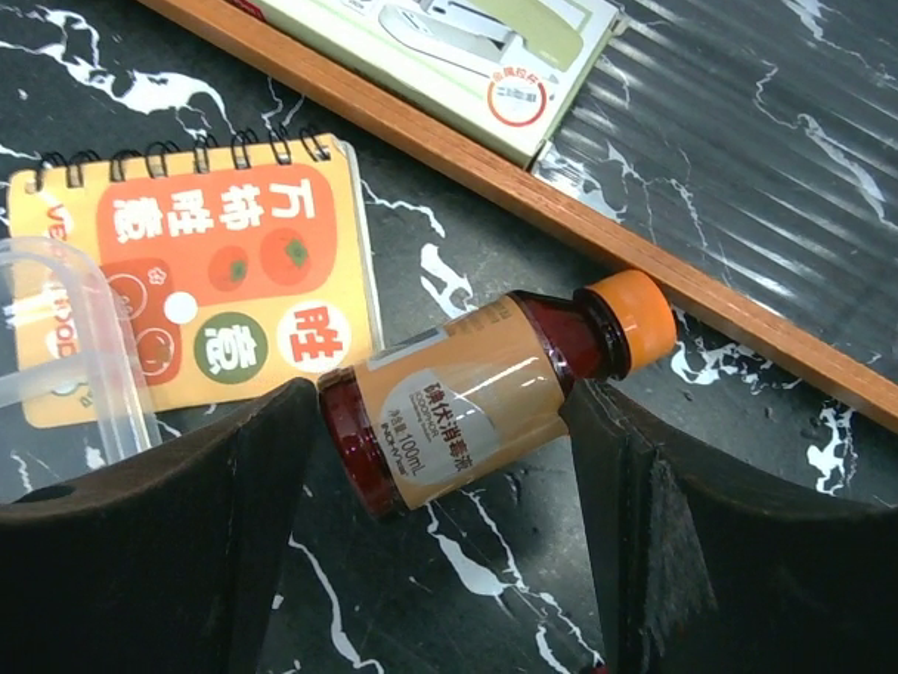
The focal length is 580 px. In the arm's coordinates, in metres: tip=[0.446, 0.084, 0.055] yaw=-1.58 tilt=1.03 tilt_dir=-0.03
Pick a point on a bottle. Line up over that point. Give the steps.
Bottle: pixel (451, 404)
Spot straight below the gripper: (442, 390)
Offset right in the image ≈ 0.002 m
Offset up in the image ≈ -0.004 m
Image right, in the arm's axes = (cos(yaw), sin(yaw)) = (cos(-1.58), sin(-1.58)) = (-0.009, -1.000)
Image up, in the arm's axes = (-sin(yaw), cos(yaw)) = (1.000, -0.009)
Move = offset right × image right + offset up × image up = 0.002 × (-0.009, -1.000) + (-0.004) × (1.000, -0.009) = (-0.004, -0.002) m
New position = tip + move = (0.446, 0.084) + (-0.004, -0.002) = (0.442, 0.082) m
Distance to move = √((-0.004)² + (-0.002)²) = 0.004 m
Lined up already (within 0.02 m)? 0.004 < 0.02, so yes
